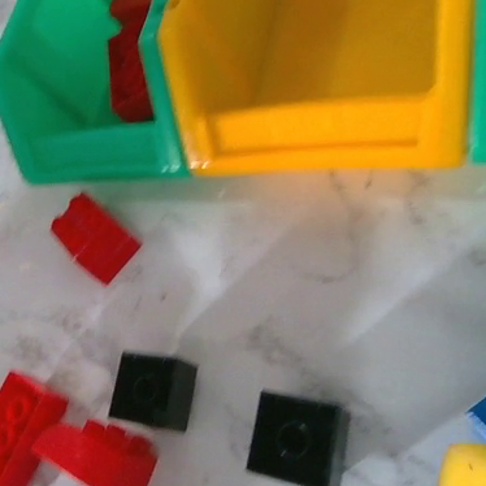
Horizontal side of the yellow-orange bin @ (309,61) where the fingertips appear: left
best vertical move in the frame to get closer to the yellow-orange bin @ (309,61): up
